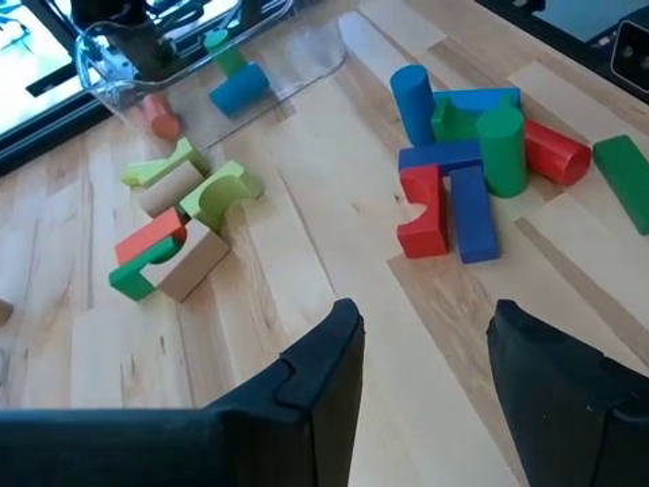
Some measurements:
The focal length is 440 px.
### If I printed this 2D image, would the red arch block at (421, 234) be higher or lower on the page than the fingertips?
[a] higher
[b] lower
a

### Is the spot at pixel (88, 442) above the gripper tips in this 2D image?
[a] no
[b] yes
a

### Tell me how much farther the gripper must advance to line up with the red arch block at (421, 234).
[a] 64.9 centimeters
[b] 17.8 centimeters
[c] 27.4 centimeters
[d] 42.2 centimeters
b

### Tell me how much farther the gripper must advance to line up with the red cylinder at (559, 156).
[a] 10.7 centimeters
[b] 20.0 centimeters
b

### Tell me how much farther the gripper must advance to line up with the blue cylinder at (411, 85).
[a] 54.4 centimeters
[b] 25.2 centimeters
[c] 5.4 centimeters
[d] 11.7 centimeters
b

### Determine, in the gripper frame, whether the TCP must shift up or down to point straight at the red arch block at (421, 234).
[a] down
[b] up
a

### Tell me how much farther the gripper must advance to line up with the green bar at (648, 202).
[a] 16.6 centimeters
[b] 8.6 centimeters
a

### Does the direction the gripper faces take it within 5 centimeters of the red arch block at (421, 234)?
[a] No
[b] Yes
b

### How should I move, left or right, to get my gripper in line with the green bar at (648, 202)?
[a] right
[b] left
a

